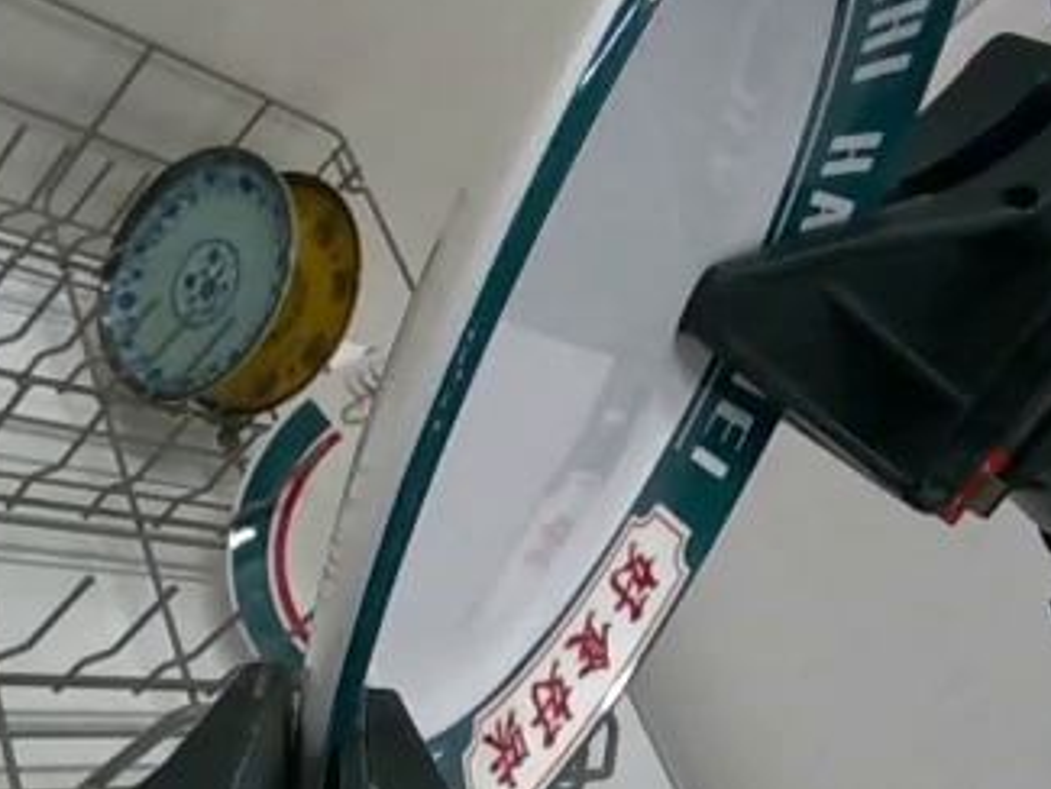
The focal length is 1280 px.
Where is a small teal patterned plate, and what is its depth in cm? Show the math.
Pixel: (198, 266)
Edges: (162, 400), (233, 151)
Span in pixels = √((233 − 162)² + (400 − 151)²) = 259 px
True span ≈ 14.6 cm
Distance = focal length × true span ÷ span in pixels = 1280 × 14.6 ÷ 259 = 72.2 cm
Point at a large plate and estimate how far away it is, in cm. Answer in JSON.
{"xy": [551, 470], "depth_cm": 22.8}
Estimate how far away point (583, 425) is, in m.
0.232
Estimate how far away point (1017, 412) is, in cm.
27.0
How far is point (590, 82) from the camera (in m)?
0.111
